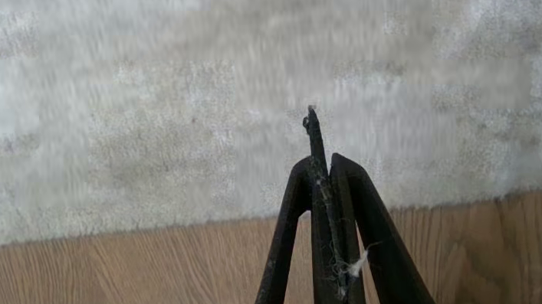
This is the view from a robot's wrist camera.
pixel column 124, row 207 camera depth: 51.2 cm
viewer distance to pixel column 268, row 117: 46.4 cm
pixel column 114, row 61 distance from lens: 46.0 cm
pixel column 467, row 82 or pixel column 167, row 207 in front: pixel column 467, row 82
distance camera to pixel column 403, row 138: 45.6 cm
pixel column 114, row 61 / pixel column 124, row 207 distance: 14.8 cm
